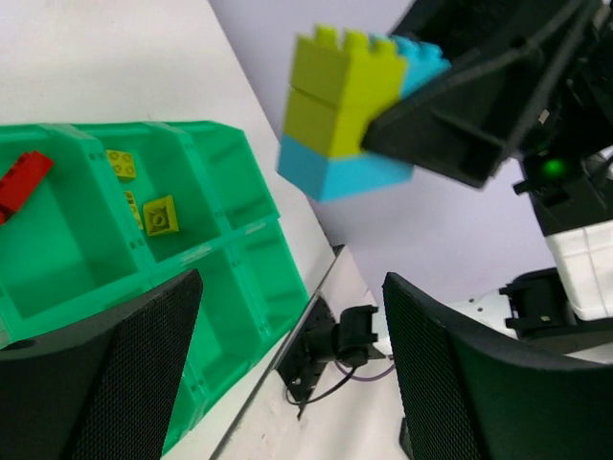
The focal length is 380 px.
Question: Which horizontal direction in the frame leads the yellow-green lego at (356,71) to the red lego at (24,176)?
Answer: Left

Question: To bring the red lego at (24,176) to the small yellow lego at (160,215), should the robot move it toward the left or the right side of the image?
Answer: Right

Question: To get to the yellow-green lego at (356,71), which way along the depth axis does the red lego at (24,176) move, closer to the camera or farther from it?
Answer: Closer

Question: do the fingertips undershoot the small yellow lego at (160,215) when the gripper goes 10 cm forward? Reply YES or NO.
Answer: YES

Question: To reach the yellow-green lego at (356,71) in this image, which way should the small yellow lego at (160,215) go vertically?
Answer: Up

